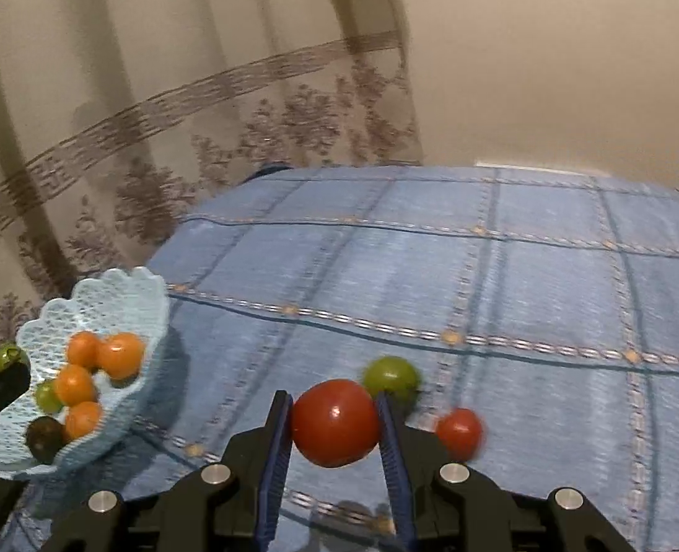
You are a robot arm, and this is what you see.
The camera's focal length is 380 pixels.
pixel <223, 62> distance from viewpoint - 538 mm
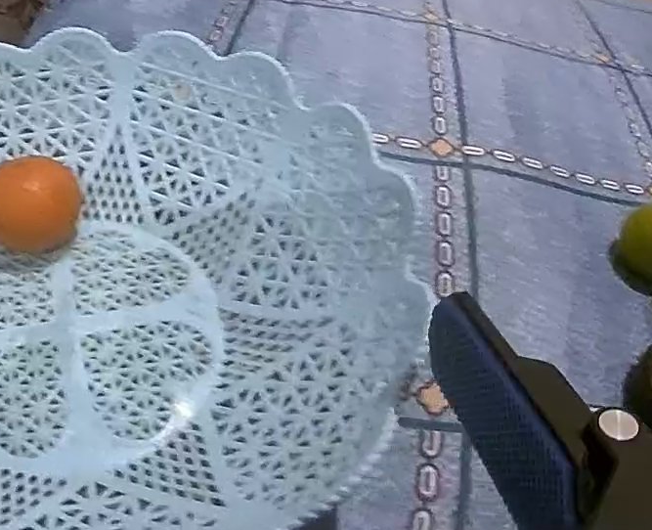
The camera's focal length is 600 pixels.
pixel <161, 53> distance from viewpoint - 221 mm
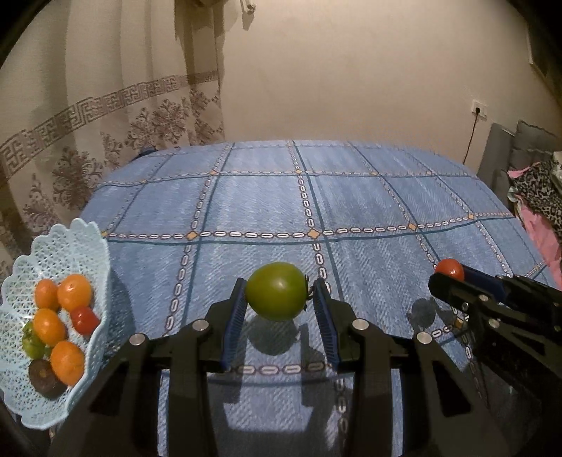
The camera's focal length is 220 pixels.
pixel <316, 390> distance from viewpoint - 115 mm
